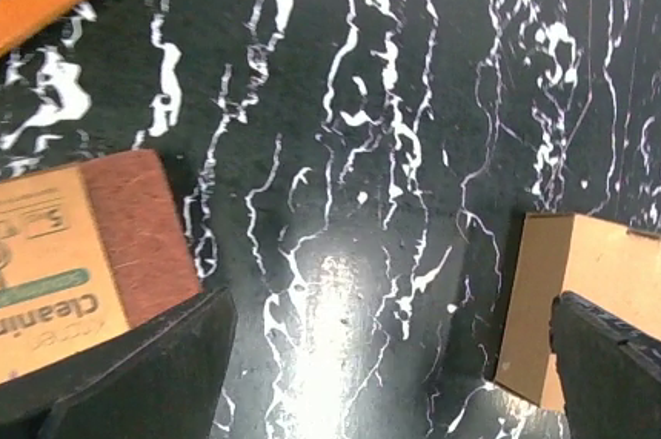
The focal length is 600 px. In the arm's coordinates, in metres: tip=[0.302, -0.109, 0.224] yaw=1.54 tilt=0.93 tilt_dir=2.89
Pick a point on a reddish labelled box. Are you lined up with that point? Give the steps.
Reddish labelled box: at (28, 273)
Where the gripper would land if it went straight down: (286, 268)
Error right in the image ≈ -0.120 m
Error up in the image ≈ -0.001 m
Image right, in the arm's axes = (cos(yaw), sin(yaw)) = (cos(1.54), sin(1.54)) = (0.031, 1.000)
Image up, in the arm's axes = (-sin(yaw), cos(yaw)) = (-1.000, 0.031)
Move = error right * image right + error up * image up = -0.120 * (0.031, 1.000) + (-0.001) * (-1.000, 0.031) = (-0.003, -0.120) m
New position = tip + move = (0.302, -0.109) + (-0.003, -0.120) = (0.299, -0.229) m
Distance to move = sqrt((-0.003)^2 + (-0.120)^2) = 0.120 m
Lined up (within 0.02 m)? 0.120 >= 0.02, so no
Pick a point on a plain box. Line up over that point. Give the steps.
Plain box: at (618, 273)
Where the gripper would land if it went straight down: (286, 268)
Error right in the image ≈ 0.183 m
Error up in the image ≈ 0.000 m
Image right, in the arm's axes = (cos(yaw), sin(yaw)) = (cos(1.54), sin(1.54)) = (0.031, 1.000)
Image up, in the arm's axes = (-sin(yaw), cos(yaw)) = (-1.000, 0.031)
Move = error right * image right + error up * image up = 0.183 * (0.031, 1.000) + 0.000 * (-1.000, 0.031) = (0.006, 0.183) m
New position = tip + move = (0.302, -0.109) + (0.006, 0.183) = (0.308, 0.074) m
Distance to move = sqrt(0.006^2 + 0.183^2) = 0.183 m
Lined up to begin with (within 0.02 m)? 0.183 >= 0.02, so no
